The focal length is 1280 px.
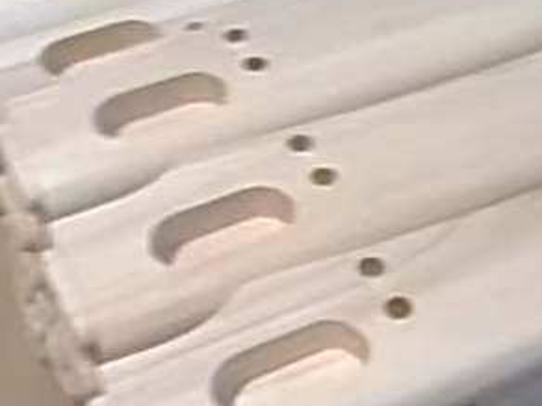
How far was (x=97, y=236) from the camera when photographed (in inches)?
20.20

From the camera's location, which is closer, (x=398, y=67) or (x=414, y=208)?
(x=414, y=208)

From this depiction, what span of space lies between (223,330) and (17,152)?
0.13 metres

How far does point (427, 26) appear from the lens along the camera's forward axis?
0.59 m

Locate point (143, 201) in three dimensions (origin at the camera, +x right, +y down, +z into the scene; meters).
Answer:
(-0.051, -0.001, 0.524)

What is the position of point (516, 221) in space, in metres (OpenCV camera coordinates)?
(0.098, 0.008, 0.506)

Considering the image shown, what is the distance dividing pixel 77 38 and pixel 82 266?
17.9 centimetres

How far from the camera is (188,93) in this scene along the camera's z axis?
0.57 metres

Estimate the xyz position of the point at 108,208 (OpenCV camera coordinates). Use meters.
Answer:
(-0.064, 0.002, 0.521)

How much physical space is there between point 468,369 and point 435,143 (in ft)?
0.35

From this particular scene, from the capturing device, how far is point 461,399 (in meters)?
0.48

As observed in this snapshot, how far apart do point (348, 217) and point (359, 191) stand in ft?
0.04

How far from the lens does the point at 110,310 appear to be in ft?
1.60

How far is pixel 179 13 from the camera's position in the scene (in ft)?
2.15

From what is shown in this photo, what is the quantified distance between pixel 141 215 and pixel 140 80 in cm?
8.2

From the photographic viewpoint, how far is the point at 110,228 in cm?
51.4

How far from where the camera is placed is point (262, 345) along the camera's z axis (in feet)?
1.55

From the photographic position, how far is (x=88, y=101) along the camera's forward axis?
1.850ft

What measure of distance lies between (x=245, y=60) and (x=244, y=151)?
2.27 inches
